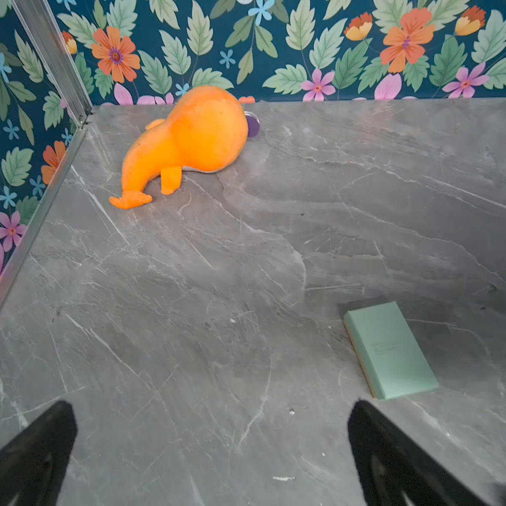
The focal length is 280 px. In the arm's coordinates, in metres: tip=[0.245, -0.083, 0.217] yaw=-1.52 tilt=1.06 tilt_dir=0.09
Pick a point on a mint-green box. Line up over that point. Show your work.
Mint-green box: pixel (396, 370)
Spot straight below the gripper: (232, 441)
Error right in the picture ≈ 0.162 m
Error up in the picture ≈ 0.053 m
Picture right, in the arm's axes = (cos(yaw), sin(yaw)) = (cos(-1.52), sin(-1.52)) = (0.051, -0.999)
Picture up, in the arm's axes = (-sin(yaw), cos(yaw)) = (0.999, 0.051)
Move = error right · picture right + error up · picture up = 0.162 · (0.051, -0.999) + 0.053 · (0.999, 0.051) = (0.061, -0.159) m
Goal = tip + move = (0.245, -0.083) + (0.061, -0.159) = (0.306, -0.242) m
Length of the move = √(0.061² + (-0.159)²) = 0.170 m
Lined up before moving (within 0.02 m)? 0.170 ≥ 0.02, so no
